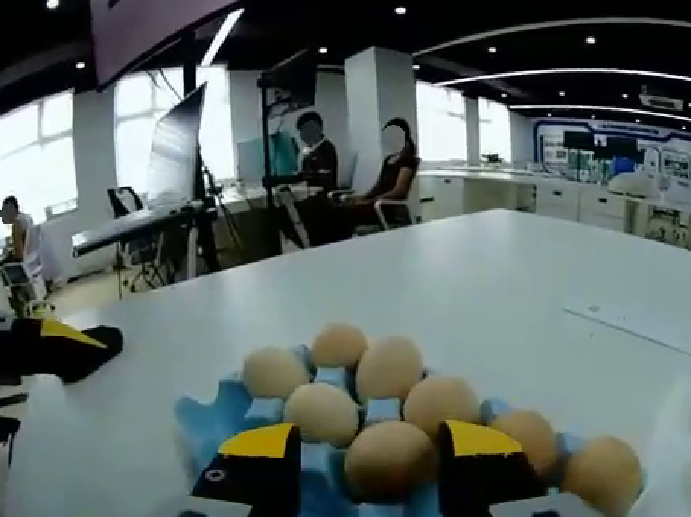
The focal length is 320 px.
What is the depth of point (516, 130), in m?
5.663
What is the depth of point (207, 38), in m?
2.846
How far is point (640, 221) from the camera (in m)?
1.964
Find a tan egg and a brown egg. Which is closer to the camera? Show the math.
Tan egg: pixel (388, 456), depth ≈ 11.6 cm
Brown egg: pixel (388, 370), depth ≈ 18.0 cm
Comparison: 11.6 < 18.0
Answer: tan egg
